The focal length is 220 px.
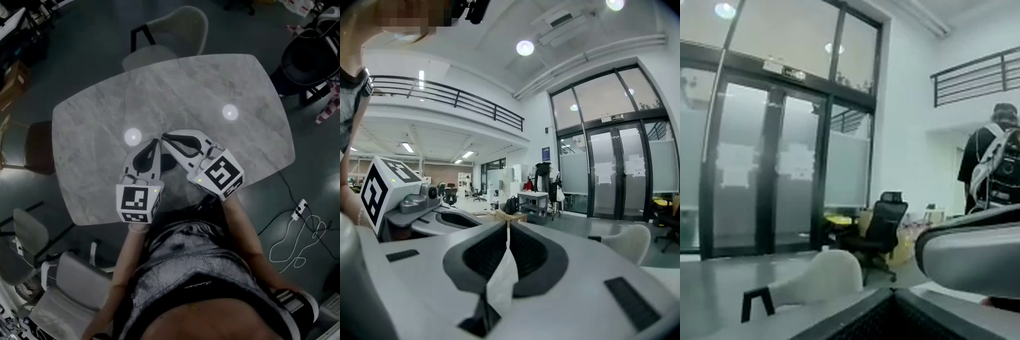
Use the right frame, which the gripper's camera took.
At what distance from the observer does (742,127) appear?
282.0 centimetres

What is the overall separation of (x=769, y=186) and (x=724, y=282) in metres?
1.35

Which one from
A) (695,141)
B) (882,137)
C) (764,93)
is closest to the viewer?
(695,141)

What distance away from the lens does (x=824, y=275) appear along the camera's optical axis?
2.966 feet

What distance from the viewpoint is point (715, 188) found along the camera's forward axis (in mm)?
2636

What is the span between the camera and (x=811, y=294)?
2.933ft

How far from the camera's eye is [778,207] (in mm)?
3032

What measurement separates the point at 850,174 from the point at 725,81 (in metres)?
2.26

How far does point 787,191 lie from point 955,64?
3835mm

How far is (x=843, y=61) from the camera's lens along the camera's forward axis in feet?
11.75

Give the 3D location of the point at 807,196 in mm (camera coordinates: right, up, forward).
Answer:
(-635, -391, 3242)

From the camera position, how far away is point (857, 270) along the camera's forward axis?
822 mm

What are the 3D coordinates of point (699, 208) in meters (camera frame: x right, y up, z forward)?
(-1.865, -0.446, 2.502)

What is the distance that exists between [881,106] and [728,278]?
3259 millimetres

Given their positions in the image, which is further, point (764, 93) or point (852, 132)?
point (852, 132)

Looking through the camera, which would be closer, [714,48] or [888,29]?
[714,48]

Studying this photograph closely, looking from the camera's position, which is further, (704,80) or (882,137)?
(882,137)

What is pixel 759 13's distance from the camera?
2875mm

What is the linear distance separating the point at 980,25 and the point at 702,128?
4.92m

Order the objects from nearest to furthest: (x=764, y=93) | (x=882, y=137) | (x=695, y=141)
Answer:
(x=695, y=141)
(x=764, y=93)
(x=882, y=137)

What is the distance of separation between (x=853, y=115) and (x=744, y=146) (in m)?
1.77

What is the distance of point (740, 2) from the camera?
2720 mm

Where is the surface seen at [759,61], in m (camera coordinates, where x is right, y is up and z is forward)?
(-1.266, 1.468, 2.830)
